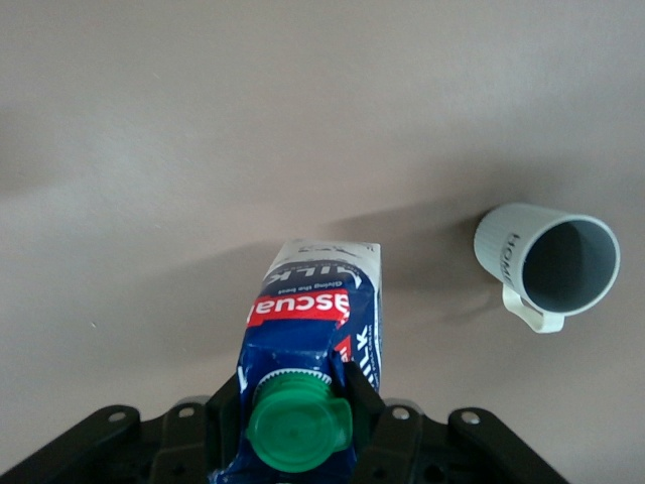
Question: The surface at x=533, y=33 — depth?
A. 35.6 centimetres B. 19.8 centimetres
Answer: A. 35.6 centimetres

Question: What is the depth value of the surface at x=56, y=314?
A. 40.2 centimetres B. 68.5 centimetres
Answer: A. 40.2 centimetres

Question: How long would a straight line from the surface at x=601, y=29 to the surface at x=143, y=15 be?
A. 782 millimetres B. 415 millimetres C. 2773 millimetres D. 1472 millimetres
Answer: B. 415 millimetres

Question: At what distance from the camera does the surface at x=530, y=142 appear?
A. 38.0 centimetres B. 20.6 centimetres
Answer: A. 38.0 centimetres

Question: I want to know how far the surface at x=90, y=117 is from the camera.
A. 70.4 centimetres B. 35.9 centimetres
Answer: B. 35.9 centimetres

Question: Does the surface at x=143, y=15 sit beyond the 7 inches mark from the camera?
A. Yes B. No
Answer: A. Yes

